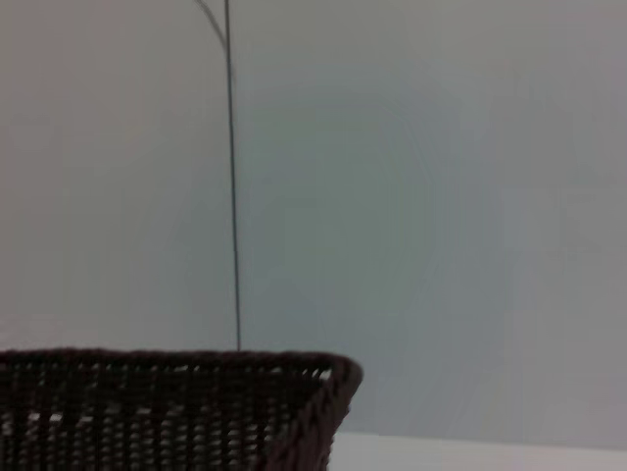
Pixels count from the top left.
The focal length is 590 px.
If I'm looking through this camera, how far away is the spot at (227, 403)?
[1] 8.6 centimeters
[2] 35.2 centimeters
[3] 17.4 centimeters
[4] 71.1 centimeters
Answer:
[2]
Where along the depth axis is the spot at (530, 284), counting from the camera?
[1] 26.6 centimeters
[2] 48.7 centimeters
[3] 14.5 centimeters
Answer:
[2]
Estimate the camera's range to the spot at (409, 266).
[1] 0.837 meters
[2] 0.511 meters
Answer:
[2]
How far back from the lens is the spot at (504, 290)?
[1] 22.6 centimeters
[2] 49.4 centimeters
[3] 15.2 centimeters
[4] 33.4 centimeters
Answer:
[2]
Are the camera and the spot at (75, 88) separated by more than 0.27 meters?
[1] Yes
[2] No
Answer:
[1]
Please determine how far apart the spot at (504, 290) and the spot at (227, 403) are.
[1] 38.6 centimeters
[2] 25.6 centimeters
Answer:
[2]
